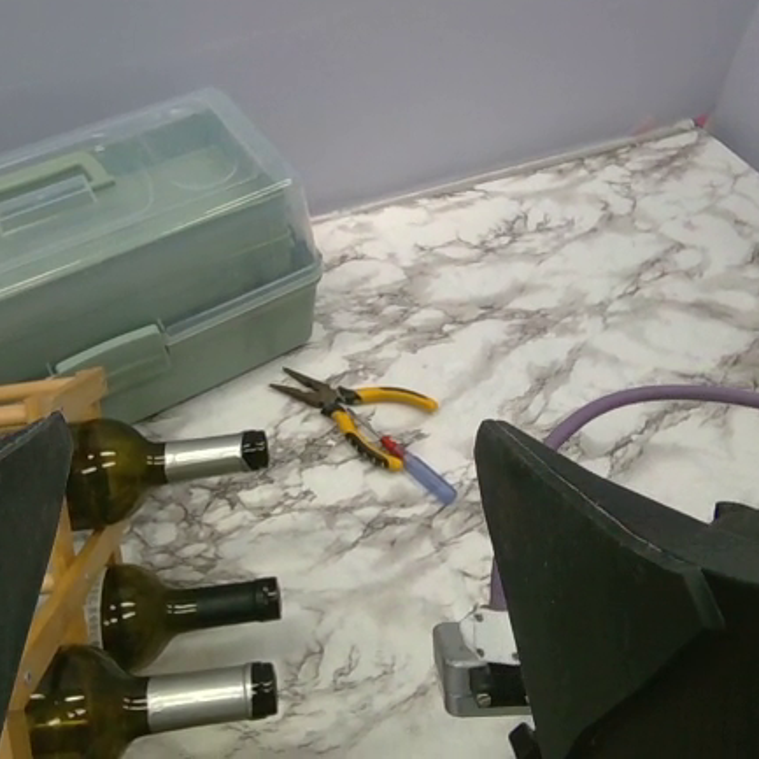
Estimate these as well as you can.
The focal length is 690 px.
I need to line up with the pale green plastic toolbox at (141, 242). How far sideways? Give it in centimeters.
left 12.1 cm
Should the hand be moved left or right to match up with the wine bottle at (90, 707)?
left
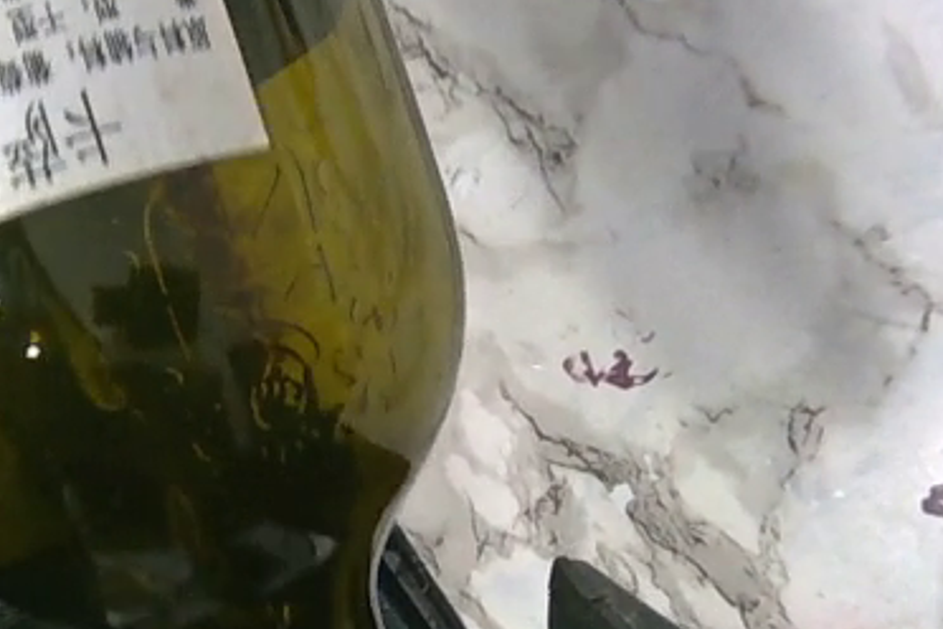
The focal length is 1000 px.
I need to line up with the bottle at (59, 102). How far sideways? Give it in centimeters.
left 1.8 cm
